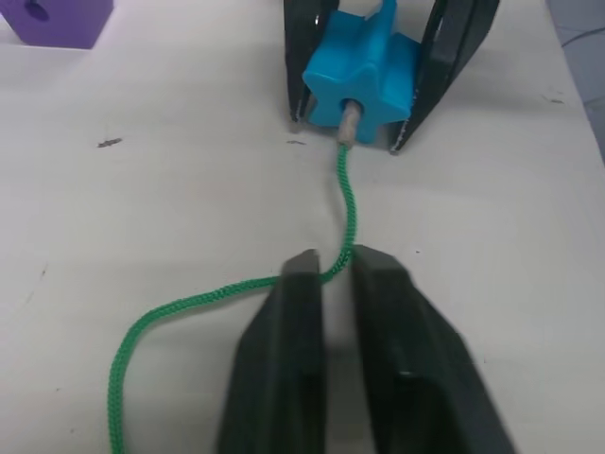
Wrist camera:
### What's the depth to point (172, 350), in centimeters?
9.4

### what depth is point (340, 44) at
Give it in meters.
0.112

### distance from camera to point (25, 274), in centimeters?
10.4

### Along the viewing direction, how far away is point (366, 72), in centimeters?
10.1

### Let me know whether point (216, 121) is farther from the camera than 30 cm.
no

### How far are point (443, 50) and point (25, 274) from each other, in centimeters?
13.5

